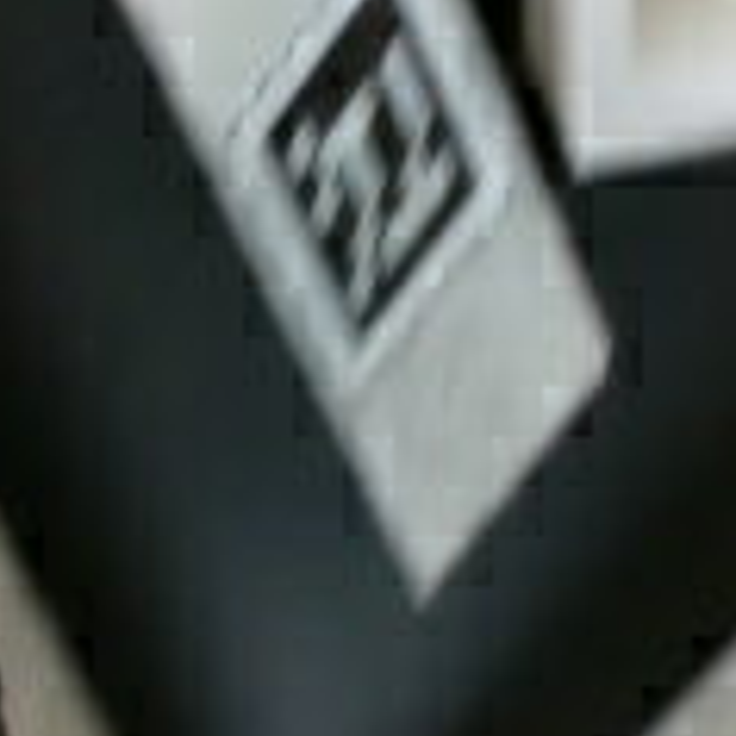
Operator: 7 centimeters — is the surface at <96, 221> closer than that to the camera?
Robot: No.
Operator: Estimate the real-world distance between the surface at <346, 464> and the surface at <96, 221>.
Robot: I'd say 4.4 centimeters.
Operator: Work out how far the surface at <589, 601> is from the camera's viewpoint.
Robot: About 16.7 centimeters from the camera.
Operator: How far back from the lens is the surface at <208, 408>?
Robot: Looks like 15.4 centimeters.
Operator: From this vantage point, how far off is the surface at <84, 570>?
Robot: Around 15.9 centimeters.
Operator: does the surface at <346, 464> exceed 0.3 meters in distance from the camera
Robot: No.
